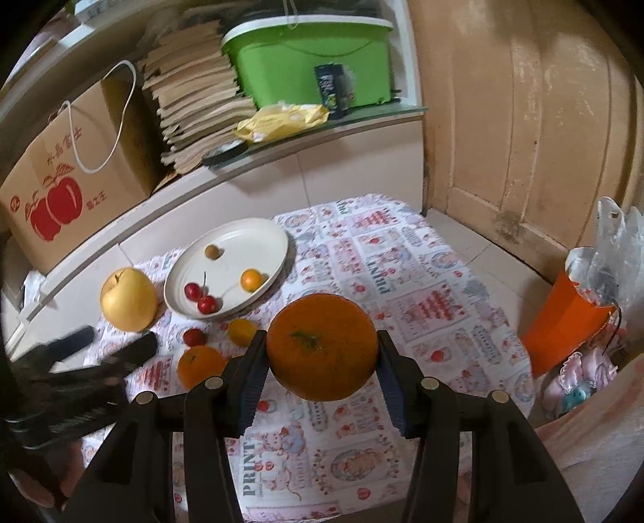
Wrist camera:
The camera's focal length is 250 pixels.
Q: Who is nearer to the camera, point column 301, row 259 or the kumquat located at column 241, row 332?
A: It's the kumquat located at column 241, row 332.
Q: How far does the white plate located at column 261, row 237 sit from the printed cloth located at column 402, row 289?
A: Somewhere around 22 cm.
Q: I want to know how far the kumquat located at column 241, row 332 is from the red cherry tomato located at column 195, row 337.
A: It's about 7 cm.
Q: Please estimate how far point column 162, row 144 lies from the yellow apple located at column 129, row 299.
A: Best guess: 46 cm.
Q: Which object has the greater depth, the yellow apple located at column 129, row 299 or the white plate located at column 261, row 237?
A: The white plate is further away.
